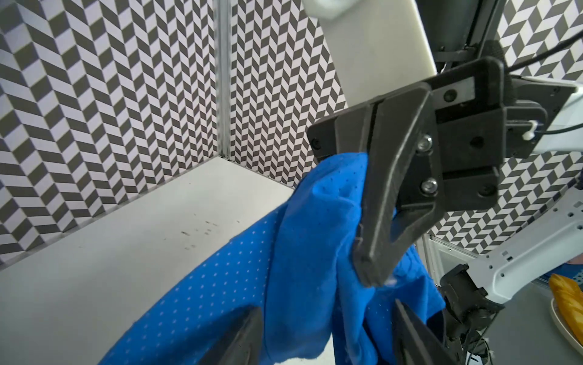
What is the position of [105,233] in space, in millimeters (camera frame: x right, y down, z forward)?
(-407, 81, 417)

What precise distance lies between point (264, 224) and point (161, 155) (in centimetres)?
60.4

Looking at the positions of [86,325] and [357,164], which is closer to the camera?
[357,164]

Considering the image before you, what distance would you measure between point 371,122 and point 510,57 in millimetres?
559

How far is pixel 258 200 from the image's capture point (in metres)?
0.613

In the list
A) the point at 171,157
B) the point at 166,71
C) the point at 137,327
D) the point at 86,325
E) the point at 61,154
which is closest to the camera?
the point at 137,327

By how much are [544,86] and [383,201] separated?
18.3 centimetres

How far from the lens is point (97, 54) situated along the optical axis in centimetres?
36.1

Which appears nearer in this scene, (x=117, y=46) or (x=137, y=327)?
(x=137, y=327)

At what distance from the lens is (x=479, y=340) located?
36.8cm

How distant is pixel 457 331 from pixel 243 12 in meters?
0.835

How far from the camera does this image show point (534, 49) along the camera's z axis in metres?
0.403

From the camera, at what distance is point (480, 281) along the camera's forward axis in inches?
13.02

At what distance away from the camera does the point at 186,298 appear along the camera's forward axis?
7.6 centimetres

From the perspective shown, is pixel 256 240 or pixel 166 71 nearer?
pixel 256 240

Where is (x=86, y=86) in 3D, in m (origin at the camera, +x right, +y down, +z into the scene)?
(-0.387, -0.175, 0.363)

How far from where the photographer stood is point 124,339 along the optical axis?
0.068 meters

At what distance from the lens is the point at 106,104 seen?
399 mm

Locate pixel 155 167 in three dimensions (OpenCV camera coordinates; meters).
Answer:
(-0.404, -0.060, 0.552)

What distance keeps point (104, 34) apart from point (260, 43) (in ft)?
1.122

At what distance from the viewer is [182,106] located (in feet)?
1.844

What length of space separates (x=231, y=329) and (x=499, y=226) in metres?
0.762

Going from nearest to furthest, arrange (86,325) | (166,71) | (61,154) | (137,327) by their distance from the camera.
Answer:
(137,327) → (86,325) → (61,154) → (166,71)
